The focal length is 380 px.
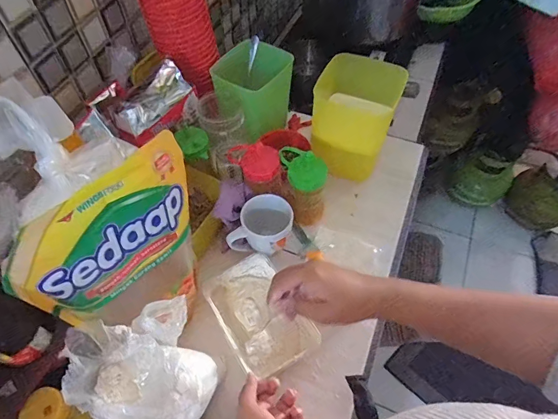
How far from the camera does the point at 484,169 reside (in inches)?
63.33

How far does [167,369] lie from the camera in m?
0.39

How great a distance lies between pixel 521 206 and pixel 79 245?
1806mm

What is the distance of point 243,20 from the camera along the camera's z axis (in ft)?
3.43

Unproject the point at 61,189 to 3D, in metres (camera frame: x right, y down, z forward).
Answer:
(-0.238, -0.022, 0.404)

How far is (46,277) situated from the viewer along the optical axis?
34.4 centimetres

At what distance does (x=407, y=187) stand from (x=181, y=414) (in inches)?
21.24

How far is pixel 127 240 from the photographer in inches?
15.46

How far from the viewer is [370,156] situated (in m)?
0.67

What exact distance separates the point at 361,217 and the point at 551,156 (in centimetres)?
141.7

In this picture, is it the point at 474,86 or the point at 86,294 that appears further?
the point at 474,86

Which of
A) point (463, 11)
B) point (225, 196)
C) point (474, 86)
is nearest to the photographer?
point (225, 196)

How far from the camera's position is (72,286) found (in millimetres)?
363

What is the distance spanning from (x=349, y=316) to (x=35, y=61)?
53.1cm

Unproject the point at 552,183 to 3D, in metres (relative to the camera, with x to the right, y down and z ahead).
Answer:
(1.084, -0.098, 1.578)

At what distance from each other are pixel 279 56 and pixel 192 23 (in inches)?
6.08

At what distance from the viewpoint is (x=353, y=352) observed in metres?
0.54

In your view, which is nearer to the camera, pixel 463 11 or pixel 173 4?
pixel 173 4

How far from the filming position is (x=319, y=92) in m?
0.61

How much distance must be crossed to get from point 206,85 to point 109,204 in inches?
14.50

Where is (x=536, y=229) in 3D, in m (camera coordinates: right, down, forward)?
(1.107, 0.092, 1.696)

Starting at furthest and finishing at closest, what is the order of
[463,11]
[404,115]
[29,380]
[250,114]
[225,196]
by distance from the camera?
[463,11], [404,115], [250,114], [225,196], [29,380]
